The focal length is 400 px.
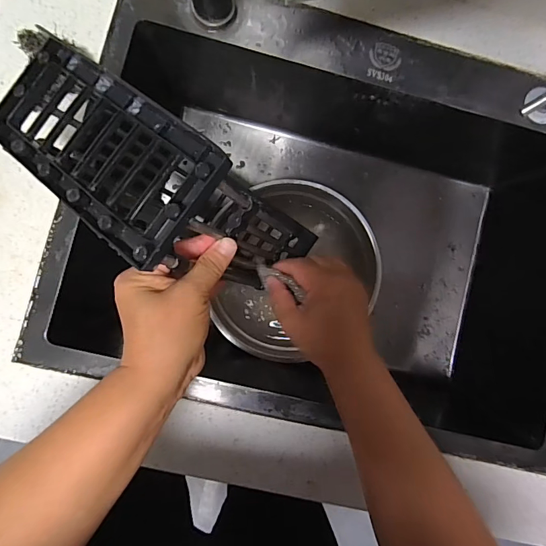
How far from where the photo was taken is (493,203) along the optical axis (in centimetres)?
61.5

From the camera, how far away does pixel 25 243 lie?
40.7cm

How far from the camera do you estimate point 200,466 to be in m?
0.428

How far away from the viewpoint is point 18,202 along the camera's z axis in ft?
1.327

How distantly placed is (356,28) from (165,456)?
1.663 ft

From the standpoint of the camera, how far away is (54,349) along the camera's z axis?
414 mm

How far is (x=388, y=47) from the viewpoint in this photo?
43.1cm

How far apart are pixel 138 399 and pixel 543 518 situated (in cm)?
45.2

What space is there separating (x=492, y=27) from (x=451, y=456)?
49.4 centimetres

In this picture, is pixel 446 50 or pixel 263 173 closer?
pixel 446 50

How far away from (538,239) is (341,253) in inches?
10.43

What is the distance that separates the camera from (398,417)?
332mm

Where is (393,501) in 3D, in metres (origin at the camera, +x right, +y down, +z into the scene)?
(0.094, 0.175, 0.320)

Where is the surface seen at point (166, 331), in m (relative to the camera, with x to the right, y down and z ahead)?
(-0.069, 0.037, 0.273)

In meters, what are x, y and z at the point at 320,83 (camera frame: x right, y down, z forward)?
(0.073, -0.288, 0.578)

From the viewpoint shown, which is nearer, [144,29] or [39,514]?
[39,514]

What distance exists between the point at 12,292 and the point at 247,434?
0.885 ft

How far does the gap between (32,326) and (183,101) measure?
0.377m

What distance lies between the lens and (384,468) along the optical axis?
327mm

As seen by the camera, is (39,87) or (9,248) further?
(9,248)

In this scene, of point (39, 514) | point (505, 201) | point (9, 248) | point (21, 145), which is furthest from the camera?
point (505, 201)

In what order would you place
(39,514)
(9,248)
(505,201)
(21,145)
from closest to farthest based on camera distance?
(39,514) < (21,145) < (9,248) < (505,201)

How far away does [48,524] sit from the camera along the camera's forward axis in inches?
9.52
